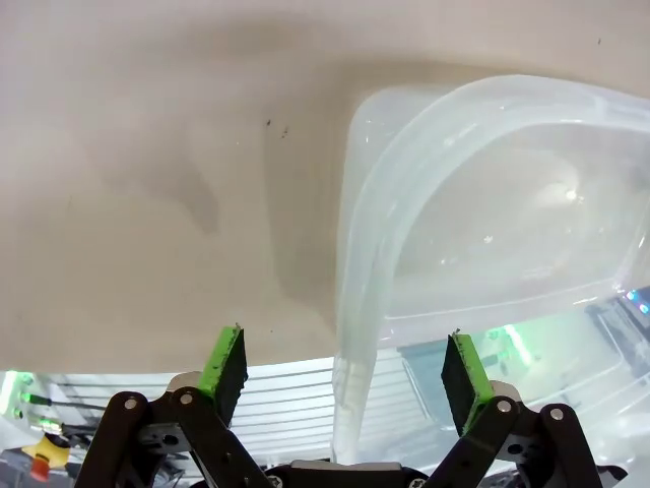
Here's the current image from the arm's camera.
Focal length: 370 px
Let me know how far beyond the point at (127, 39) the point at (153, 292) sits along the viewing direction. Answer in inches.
About 2.8 inches.
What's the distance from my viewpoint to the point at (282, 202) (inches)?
7.2 inches.
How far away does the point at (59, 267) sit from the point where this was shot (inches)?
It's about 6.3 inches away.
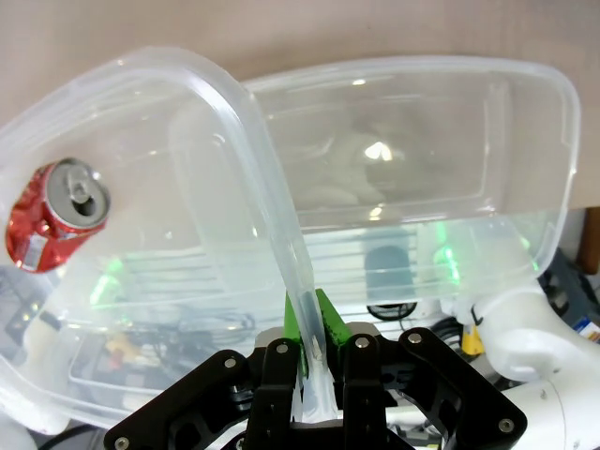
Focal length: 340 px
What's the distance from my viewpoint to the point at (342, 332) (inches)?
4.8 inches.
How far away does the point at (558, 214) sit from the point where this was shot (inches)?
It's about 13.5 inches away.
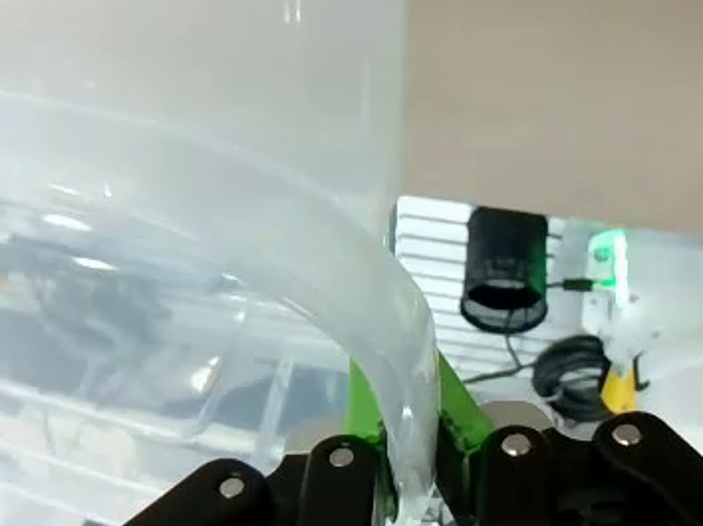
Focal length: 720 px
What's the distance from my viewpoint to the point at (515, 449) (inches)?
4.2 inches.
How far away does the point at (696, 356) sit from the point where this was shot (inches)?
It's about 20.6 inches away.
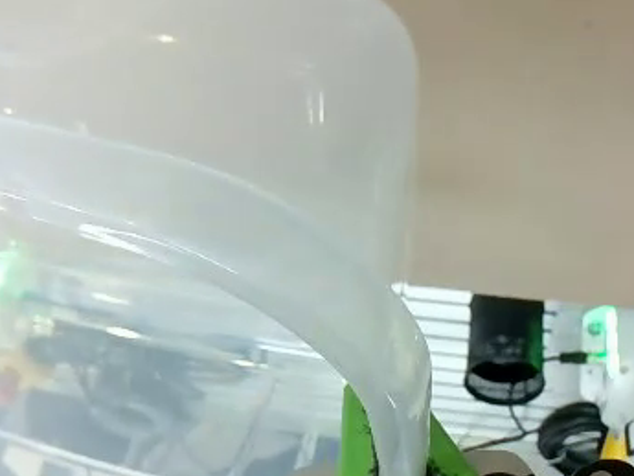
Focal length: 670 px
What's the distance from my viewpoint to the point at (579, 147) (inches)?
14.4 inches.
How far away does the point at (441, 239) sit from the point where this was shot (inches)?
It's about 17.3 inches away.
